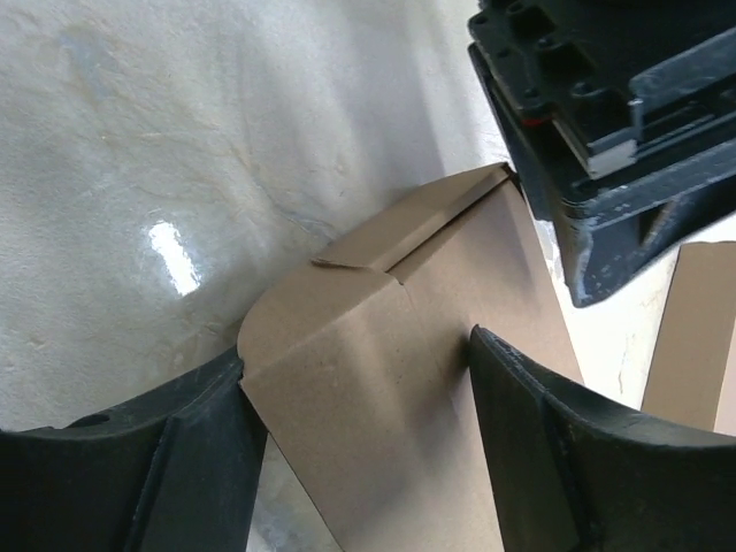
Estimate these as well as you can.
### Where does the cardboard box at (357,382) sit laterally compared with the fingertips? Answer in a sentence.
The lateral offset of the cardboard box at (357,382) from the gripper fingertips is 4 millimeters to the left.

